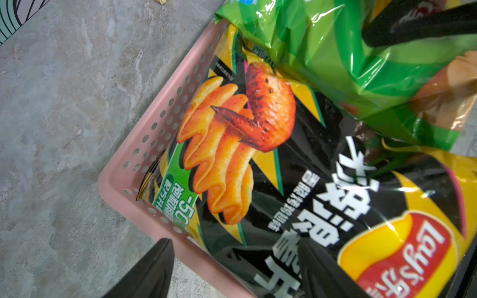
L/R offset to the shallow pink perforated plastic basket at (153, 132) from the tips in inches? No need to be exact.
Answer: 3 in to the left
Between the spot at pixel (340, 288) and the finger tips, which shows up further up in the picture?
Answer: the finger tips
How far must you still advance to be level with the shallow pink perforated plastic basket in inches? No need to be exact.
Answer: 4 in
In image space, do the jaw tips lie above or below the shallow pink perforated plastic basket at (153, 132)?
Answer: below
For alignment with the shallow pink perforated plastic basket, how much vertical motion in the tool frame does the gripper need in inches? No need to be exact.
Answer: 1 in up
